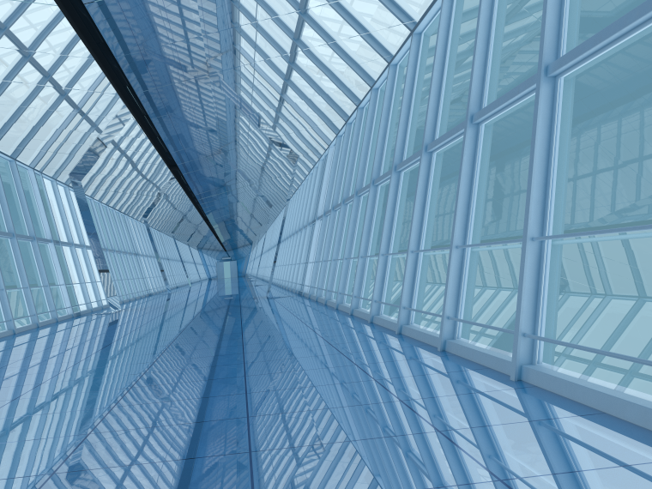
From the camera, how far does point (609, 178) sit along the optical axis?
1333 inches

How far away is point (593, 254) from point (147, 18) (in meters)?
27.3

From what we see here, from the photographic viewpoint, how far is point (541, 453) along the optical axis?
150 inches

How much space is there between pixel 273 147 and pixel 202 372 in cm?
1335

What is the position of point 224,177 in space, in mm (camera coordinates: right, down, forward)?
(-3271, -2096, 23842)

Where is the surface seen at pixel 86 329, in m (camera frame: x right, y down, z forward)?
(-5.00, 1.71, 16.09)

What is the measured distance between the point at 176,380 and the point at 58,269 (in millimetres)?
16950

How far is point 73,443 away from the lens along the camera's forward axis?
191 inches

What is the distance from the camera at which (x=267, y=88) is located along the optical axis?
13004 mm

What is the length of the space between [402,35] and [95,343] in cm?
702

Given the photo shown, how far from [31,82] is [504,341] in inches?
770

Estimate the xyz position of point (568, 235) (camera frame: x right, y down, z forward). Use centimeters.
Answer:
(162, -8, 519)

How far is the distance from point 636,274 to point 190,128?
83.2 ft

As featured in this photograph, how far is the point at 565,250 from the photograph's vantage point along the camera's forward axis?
30215 mm

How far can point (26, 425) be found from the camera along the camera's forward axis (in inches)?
220

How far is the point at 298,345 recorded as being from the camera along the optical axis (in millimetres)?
9396

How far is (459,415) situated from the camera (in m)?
4.75

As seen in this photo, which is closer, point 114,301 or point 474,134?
point 474,134

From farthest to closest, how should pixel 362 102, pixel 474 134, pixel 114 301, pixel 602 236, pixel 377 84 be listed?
1. pixel 602 236
2. pixel 114 301
3. pixel 362 102
4. pixel 377 84
5. pixel 474 134

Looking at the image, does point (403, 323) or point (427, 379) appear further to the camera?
point (403, 323)

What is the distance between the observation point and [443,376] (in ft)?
20.4

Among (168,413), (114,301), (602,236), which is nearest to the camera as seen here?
(168,413)

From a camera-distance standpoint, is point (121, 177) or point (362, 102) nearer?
point (362, 102)
